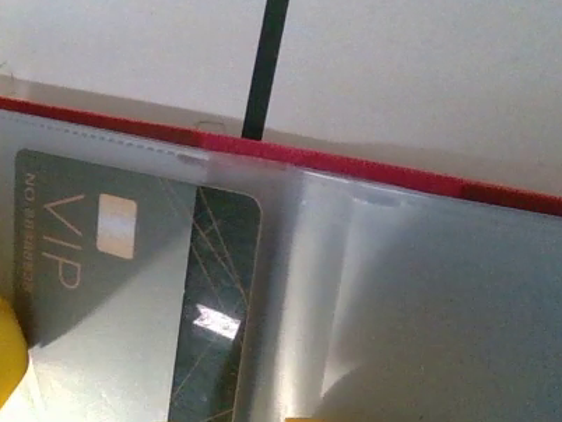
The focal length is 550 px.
- the surface at (418,383) distance from lens: 0.081 meters
- the surface at (241,201) distance to camera: 0.089 meters
- the surface at (382,48) distance to camera: 0.087 meters
- the surface at (281,341) z distance from camera: 0.089 meters
- the surface at (245,23) depth (from camera): 0.095 meters
- depth reading for the surface at (266,404): 0.091 meters
